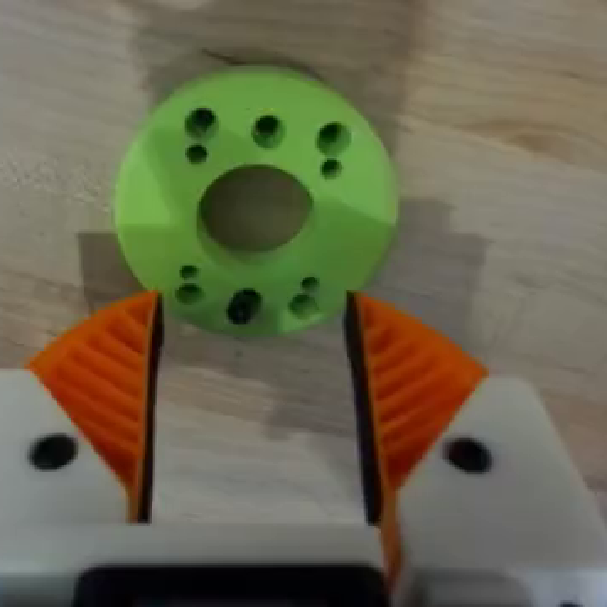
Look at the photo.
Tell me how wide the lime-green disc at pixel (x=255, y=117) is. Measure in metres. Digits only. 0.085
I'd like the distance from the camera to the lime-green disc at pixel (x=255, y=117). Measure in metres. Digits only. 0.176
